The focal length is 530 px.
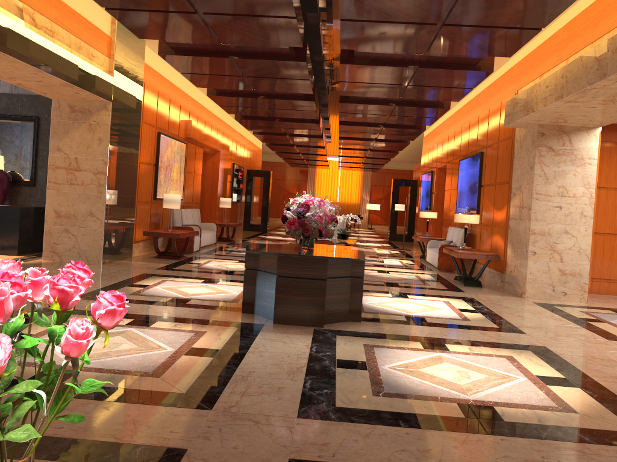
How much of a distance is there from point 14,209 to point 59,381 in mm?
9770

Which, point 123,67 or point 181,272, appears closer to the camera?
point 181,272

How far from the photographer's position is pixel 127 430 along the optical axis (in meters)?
2.81

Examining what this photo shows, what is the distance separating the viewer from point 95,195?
8996 mm

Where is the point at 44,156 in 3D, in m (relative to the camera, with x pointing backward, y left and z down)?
(-10.12, 5.01, -1.02)

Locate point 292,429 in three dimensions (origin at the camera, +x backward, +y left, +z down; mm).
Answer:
(-2952, 88, 1219)

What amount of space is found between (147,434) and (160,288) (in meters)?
4.47

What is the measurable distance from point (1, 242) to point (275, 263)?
6265mm

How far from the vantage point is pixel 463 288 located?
9.03m

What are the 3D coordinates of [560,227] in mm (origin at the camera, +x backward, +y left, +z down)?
(-8279, -3901, 270)

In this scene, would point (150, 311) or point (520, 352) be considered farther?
point (150, 311)

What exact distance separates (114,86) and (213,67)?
6.39 feet

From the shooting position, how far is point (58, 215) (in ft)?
29.6

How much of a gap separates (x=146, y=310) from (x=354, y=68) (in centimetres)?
449

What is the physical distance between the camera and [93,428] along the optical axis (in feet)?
9.22

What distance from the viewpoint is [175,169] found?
12.7 metres

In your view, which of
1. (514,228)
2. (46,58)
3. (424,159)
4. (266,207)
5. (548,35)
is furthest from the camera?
(266,207)

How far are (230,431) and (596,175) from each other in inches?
294

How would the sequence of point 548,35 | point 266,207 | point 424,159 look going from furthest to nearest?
point 266,207 > point 424,159 > point 548,35

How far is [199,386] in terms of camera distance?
3.53 m

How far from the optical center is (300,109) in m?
11.5

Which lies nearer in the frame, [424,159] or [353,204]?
[424,159]

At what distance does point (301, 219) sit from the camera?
5869mm
